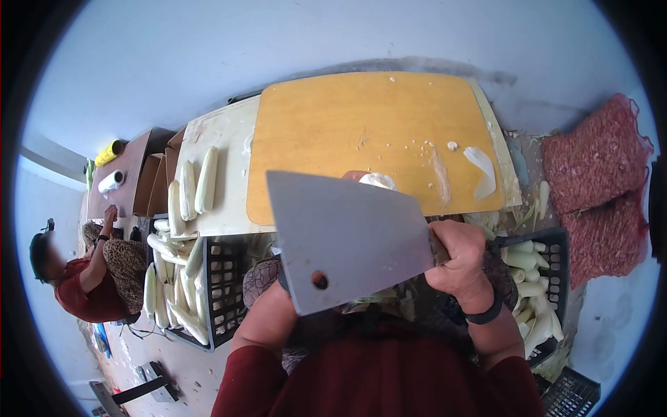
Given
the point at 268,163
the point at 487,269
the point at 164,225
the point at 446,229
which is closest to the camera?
the point at 446,229

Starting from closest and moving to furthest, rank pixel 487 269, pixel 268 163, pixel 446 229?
pixel 446 229 → pixel 487 269 → pixel 268 163

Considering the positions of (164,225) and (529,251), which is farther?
(164,225)

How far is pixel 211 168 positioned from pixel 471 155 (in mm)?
631

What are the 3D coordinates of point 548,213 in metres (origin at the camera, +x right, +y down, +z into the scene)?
(0.892, 0.017, 0.591)

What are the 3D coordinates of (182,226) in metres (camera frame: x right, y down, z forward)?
(-0.422, 0.045, 0.450)

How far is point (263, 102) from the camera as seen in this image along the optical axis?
0.485m

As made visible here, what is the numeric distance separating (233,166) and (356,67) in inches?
16.72

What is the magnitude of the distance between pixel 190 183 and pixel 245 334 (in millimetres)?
420

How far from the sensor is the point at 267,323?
24.7 centimetres

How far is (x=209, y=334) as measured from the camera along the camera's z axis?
1.528 ft

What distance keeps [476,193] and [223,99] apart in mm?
780

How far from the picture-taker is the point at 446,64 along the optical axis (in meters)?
0.446

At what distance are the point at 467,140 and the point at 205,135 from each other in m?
0.731

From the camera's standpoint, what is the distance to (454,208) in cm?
39.8

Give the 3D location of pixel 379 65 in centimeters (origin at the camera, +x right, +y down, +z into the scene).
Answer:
(10.5, -39.8, 49.0)

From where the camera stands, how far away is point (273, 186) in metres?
0.114

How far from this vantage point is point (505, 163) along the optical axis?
0.421m

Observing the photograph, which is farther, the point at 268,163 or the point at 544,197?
the point at 544,197

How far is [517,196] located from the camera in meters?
0.399

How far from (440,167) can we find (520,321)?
528mm

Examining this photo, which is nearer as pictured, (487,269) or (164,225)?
(487,269)

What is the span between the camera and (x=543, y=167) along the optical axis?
2.017 ft
